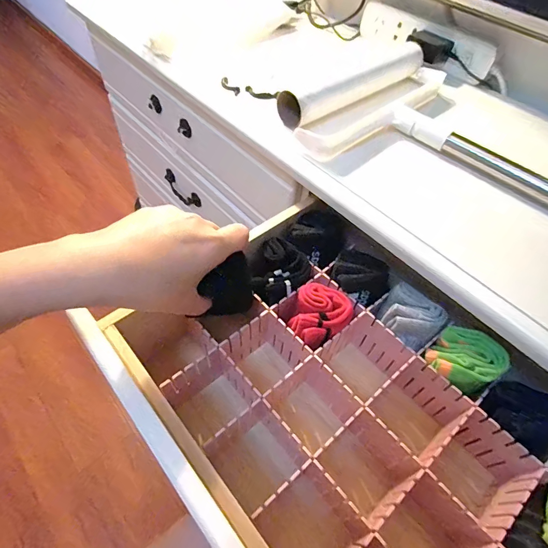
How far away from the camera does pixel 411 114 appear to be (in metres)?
0.414

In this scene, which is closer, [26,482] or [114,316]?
[114,316]

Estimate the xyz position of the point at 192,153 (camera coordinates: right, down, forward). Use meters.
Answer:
(-0.133, -0.198, 0.587)

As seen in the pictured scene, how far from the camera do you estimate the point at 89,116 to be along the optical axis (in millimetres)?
1643

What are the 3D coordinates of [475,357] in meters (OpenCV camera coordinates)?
(0.180, 0.075, 0.320)

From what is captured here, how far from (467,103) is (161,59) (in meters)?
0.433

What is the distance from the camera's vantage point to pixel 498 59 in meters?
0.497

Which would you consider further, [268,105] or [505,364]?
[268,105]

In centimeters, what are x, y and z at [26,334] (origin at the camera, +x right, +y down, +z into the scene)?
(-62.3, 15.3, 90.1)

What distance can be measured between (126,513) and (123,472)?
0.076 meters

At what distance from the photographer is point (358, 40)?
1.934 feet

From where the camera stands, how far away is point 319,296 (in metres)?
0.353

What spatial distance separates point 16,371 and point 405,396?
0.919 metres

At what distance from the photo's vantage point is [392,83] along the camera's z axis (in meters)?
0.490

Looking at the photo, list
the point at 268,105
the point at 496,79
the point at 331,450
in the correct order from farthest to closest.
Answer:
the point at 496,79
the point at 268,105
the point at 331,450

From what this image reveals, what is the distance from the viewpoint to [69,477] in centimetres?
77.1

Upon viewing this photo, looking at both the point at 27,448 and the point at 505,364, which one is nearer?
the point at 505,364

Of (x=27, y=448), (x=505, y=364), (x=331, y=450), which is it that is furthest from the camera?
(x=27, y=448)

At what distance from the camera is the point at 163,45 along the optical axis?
1.675 feet

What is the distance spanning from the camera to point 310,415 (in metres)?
0.367

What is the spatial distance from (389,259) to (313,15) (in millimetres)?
495

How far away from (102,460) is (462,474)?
73.7 cm
